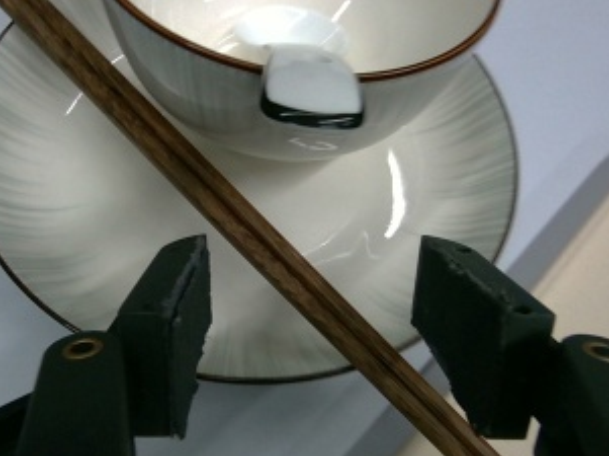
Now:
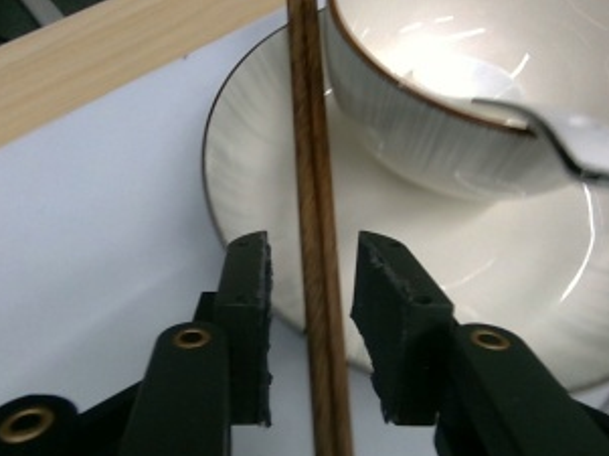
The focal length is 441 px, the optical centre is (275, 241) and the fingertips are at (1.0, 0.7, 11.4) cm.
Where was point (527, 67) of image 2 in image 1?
[348, 9]
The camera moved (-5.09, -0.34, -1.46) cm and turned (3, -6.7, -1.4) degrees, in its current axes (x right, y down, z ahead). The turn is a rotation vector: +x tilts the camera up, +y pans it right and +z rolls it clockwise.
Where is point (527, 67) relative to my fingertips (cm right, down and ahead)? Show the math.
Same point in image 1: (348, 9)
Lens distortion: small
Without the rotation = (348, 9) rotated by (-3, 6.7, 1.4) degrees = (405, 34)
Parallax in x = 405 - 527 = -122 px
Pixels from centre = 405 - 275 = 130 px
Depth = (focal length × move right - pixels from centre × move ahead) / parallax = (441 × (-5.09) - 130 × (-1.46)) / (-122) = (-2244.69 - (-189.8)) / (-122) = -2054.89 / (-122) = 16.8 cm
Right of the camera = (x - centre x) × depth / focal length = (527 - 275) × 16.8 / 441 = 9.6 cm
Down from the camera = (y - centre y) × depth / focal length = (67 - 241) × 16.8 / 441 = -6.6 cm
Offset = (right, down, depth) - fingertips = (9.6, -6.6, 16.8) - (1.0, 0.7, 11.4) = (8.6, -7.3, 5.4) cm
Between the fingers? no
